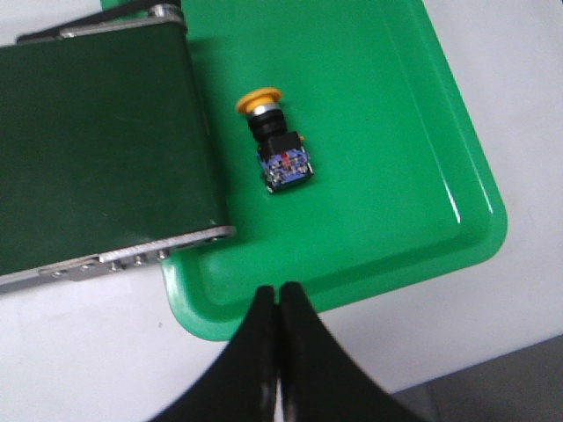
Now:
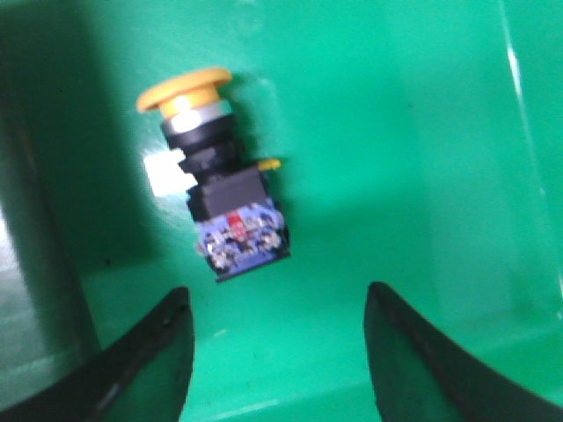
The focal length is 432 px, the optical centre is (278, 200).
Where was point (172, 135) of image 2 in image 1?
[251, 118]
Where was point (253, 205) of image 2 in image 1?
[294, 149]
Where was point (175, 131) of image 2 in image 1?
[254, 113]
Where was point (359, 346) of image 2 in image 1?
[352, 247]
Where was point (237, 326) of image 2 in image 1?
[279, 237]
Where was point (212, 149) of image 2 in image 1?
[271, 123]
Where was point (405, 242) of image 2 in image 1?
[371, 187]
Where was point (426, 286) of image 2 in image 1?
[386, 211]
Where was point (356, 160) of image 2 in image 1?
[340, 144]
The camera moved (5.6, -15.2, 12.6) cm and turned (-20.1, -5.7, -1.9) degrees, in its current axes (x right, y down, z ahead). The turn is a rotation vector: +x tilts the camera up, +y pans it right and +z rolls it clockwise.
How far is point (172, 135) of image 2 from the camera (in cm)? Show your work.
In image 1: (251, 118)
Lens distortion: small
Without the rotation = (251, 118) rotated by (20.1, 5.7, 1.9) degrees = (300, -58)
Shift in y = -58 - 135 = -193 px
Pixels from centre = -58 - 200 = -258 px
Depth = (focal length · move down - pixels from centre · move ahead) / shift = (432 · (-15.2) - (-258) · 12.6) / (-193) = (-6566.4 - (-3250.8)) / (-193) = -3315.6 / (-193) = 17.2 cm
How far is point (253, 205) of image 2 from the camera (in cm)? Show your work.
In image 1: (294, 149)
Lens distortion: small
Without the rotation = (294, 149) rotated by (20.1, 5.7, 1.9) degrees = (347, -19)
Shift in y = -19 - 205 = -224 px
Pixels from centre = -19 - 200 = -219 px
Depth = (focal length · move down - pixels from centre · move ahead) / shift = (432 · (-15.2) - (-219) · 12.6) / (-224) = (-6566.4 - (-2759.4)) / (-224) = -3807 / (-224) = 17.0 cm
